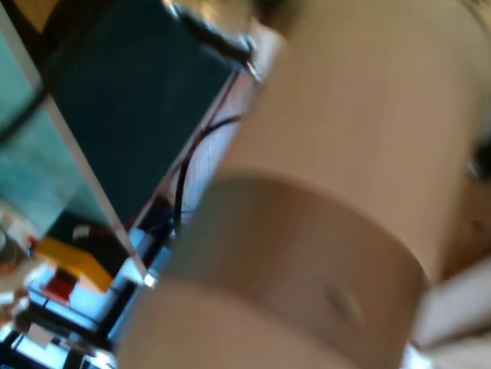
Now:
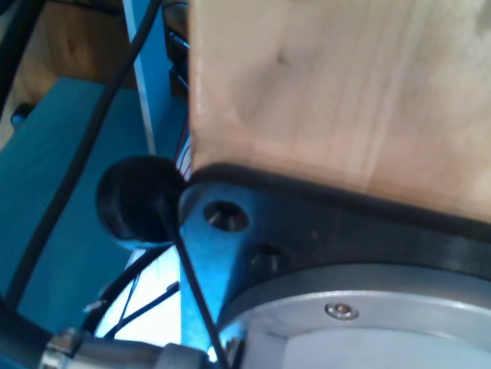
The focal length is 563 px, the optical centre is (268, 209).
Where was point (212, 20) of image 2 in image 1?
out of view
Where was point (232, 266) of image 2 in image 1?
out of view
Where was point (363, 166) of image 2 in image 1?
out of view
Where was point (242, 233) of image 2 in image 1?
out of view
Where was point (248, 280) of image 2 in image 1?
out of view
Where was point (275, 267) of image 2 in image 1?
out of view
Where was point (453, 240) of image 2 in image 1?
out of view
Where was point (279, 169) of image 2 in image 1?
out of view
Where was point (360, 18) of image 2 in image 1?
out of view
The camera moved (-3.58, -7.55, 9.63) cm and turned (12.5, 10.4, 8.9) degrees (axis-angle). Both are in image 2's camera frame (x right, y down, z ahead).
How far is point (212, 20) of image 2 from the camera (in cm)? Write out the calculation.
Match in image 1: out of view, so can't triangulate
Estimated depth: about 10.5 cm
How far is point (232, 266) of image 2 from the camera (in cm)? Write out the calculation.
Match in image 1: out of view, so can't triangulate
Estimated depth: about 15.4 cm
